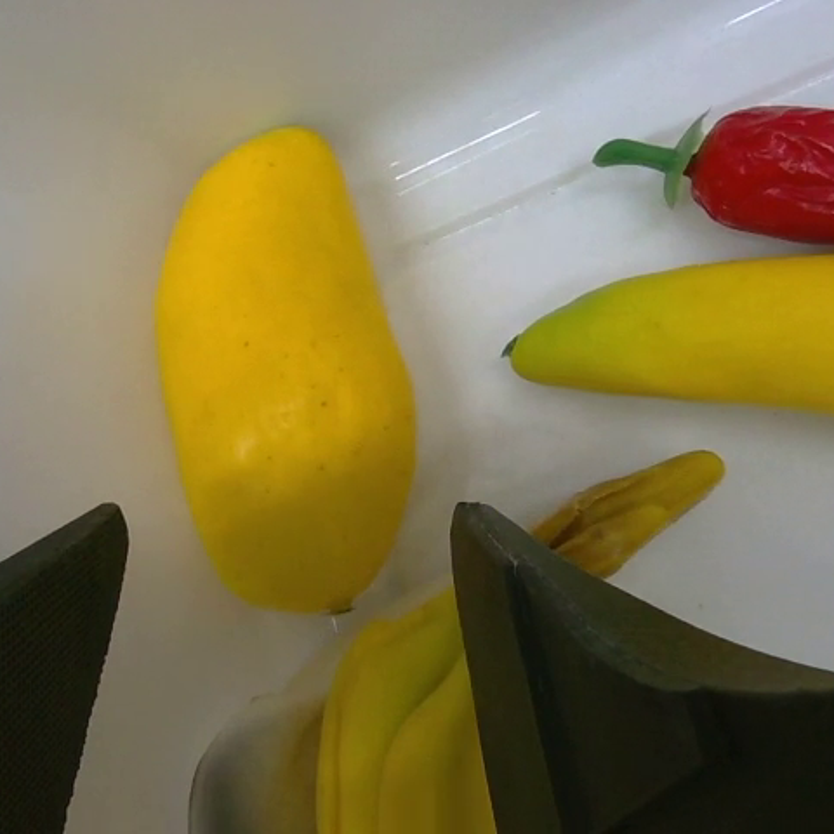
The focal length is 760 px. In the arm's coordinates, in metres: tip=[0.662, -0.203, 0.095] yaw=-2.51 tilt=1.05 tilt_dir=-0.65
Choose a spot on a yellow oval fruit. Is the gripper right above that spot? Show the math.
Yellow oval fruit: pixel (289, 398)
Where the gripper would land: (333, 518)
Gap right in the image: about -0.008 m
Gap up in the image: about 0.027 m
Image right, in the arm's axes = (cos(yaw), sin(yaw)) = (cos(-2.51), sin(-2.51)) = (-0.807, -0.590)
Image up, in the arm's axes = (-sin(yaw), cos(yaw)) = (0.590, -0.807)
Move = gap right * image right + gap up * image up = -0.008 * (-0.807, -0.590) + 0.027 * (0.590, -0.807) = (0.022, -0.017) m
New position = tip + move = (0.662, -0.203) + (0.022, -0.017) = (0.684, -0.220) m
Distance to move = sqrt(0.022^2 + (-0.017)^2) = 0.028 m
Lined up (within 0.02 m)? 0.028 >= 0.02, so no
